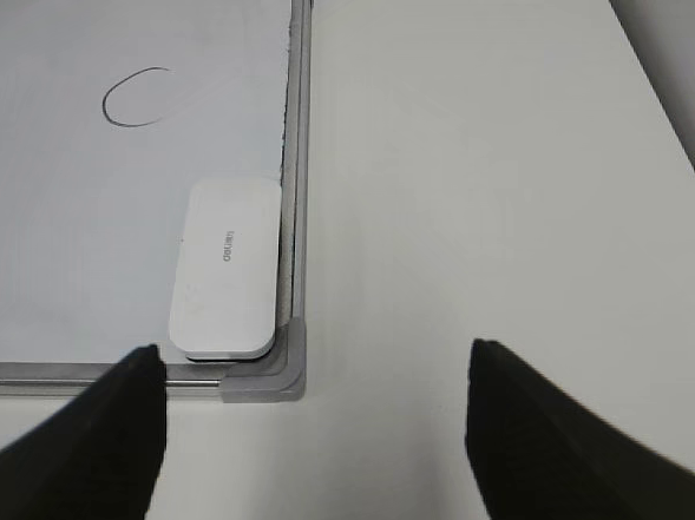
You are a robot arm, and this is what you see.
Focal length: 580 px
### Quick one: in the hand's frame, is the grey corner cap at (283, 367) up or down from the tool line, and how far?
11.6cm down

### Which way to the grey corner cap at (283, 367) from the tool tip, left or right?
left

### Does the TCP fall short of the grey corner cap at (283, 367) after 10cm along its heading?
yes

